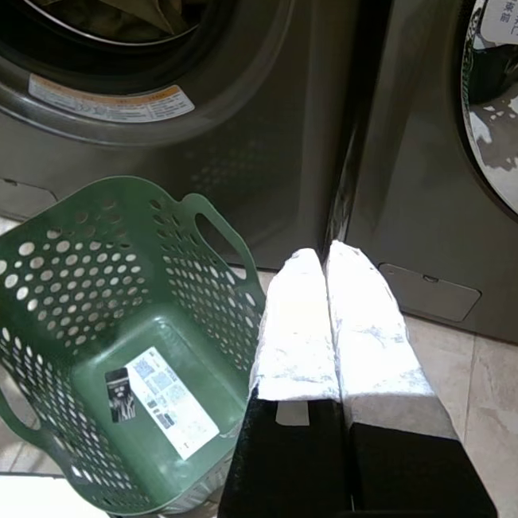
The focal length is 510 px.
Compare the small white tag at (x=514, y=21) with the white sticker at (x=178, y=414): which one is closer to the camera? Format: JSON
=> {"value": "small white tag"}
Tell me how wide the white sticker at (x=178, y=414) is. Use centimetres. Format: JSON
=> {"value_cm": 7.1}
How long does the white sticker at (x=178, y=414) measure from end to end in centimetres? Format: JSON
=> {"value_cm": 19.2}
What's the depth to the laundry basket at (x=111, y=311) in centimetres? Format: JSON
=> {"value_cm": 86.1}
